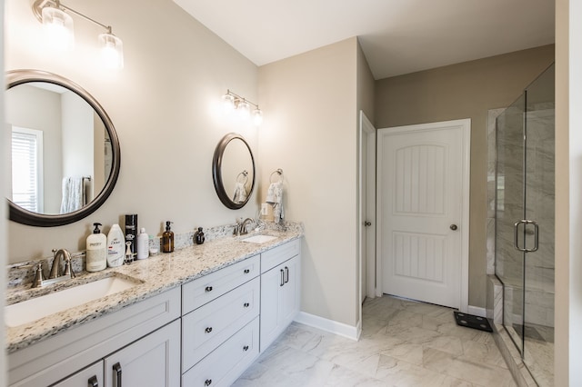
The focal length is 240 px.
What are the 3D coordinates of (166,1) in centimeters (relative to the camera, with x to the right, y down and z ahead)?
(-91, -141, 174)

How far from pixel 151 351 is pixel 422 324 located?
2442mm

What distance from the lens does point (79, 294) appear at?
118 centimetres

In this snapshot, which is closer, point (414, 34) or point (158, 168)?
point (158, 168)

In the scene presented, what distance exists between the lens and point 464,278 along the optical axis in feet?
8.71

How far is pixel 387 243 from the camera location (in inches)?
121

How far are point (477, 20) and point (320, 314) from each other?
298 centimetres

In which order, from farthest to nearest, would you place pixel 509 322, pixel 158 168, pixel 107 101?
1. pixel 509 322
2. pixel 158 168
3. pixel 107 101

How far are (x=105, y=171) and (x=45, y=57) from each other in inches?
23.8

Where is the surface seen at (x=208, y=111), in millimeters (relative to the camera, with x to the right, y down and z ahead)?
(-720, -720, 2086)

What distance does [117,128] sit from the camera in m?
1.48

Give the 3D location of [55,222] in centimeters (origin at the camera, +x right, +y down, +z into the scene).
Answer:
(-119, 14, 120)

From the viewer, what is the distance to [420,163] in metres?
2.88

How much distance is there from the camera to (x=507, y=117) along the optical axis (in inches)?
92.8

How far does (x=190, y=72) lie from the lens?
1927 mm

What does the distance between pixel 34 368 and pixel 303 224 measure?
1953mm

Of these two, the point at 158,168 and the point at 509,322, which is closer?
the point at 158,168

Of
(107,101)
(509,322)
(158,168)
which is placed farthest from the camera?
(509,322)

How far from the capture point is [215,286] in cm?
143

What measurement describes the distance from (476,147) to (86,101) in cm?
342

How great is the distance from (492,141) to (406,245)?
146cm

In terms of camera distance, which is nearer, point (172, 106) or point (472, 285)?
point (172, 106)

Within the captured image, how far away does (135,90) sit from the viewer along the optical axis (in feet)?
5.15
